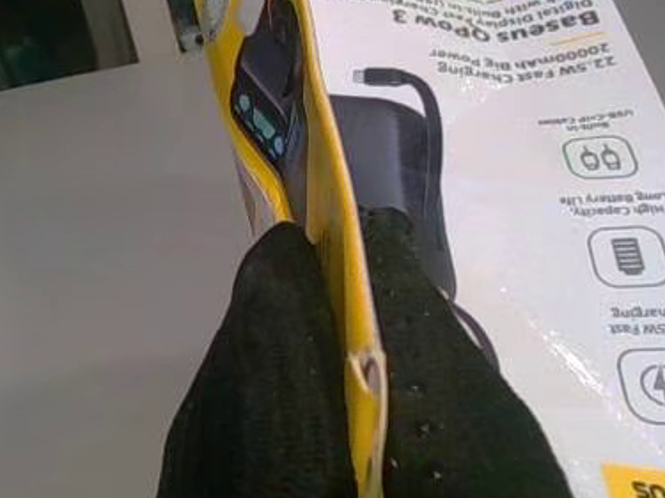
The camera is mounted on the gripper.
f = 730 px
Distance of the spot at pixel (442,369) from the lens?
Roughly 7 centimetres.

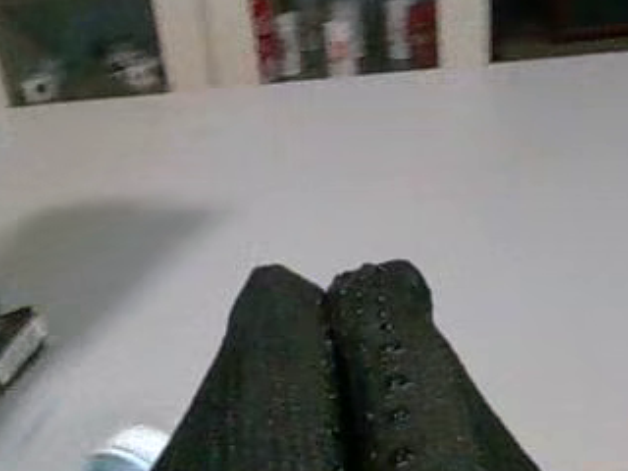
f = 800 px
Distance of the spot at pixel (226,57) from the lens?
Roughly 106 centimetres.

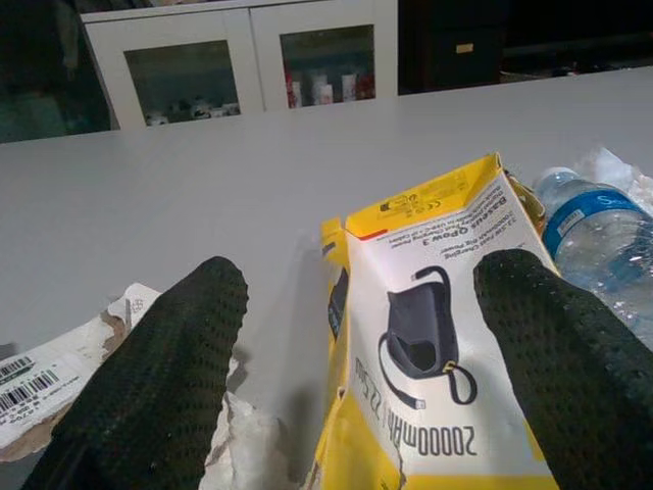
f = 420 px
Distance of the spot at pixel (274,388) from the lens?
Roughly 19 centimetres.

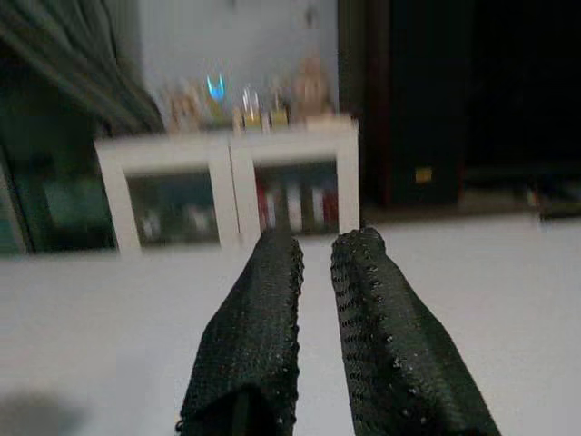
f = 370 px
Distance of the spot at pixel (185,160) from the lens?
Roughly 102 centimetres.

